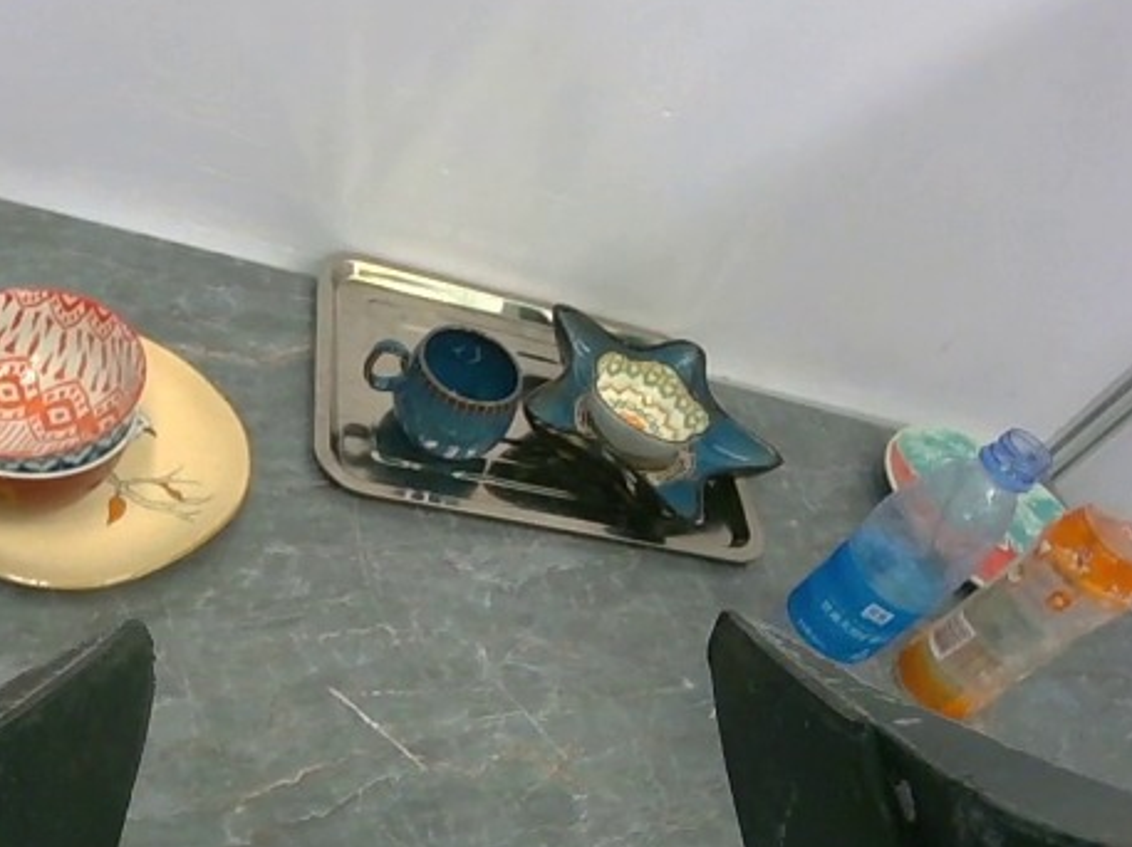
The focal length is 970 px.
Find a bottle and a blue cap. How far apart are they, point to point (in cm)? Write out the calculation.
Bottle: pixel (1091, 568), depth ≈ 57.2 cm
Blue cap: pixel (1014, 459), depth ≈ 52.0 cm
Offset in the image plane ≈ 9.9 cm
Depth offset = 57.2 - 52.0 = 5.2 cm
Straight-line distance = √(offset in the image plane² + depth offset²) = √(9.9² + 5.2²) = 11.2 cm
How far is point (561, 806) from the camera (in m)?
0.536
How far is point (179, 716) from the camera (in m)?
0.492
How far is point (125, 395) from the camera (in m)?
0.497
